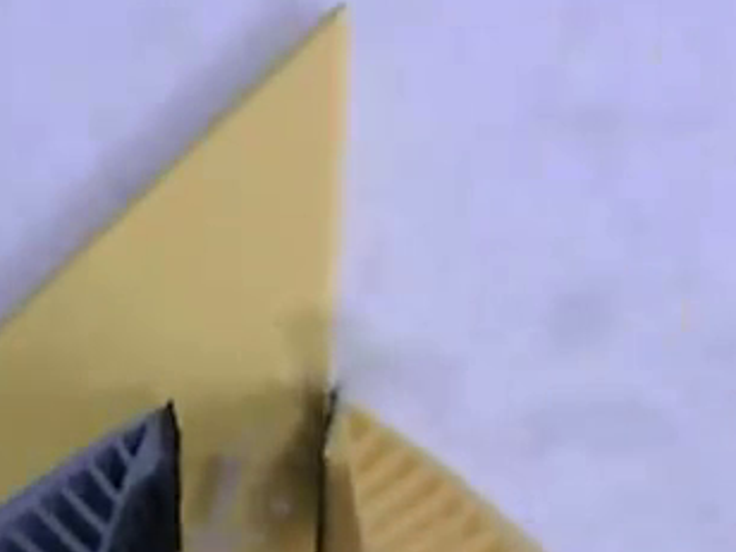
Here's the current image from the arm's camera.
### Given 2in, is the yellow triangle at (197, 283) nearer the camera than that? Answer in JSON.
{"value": false}

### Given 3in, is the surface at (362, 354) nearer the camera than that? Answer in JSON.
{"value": false}

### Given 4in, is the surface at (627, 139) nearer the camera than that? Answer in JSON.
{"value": false}

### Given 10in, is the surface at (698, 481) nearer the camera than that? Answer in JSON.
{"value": true}

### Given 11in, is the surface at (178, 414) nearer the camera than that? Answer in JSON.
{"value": true}

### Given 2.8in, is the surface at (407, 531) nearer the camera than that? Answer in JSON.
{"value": false}

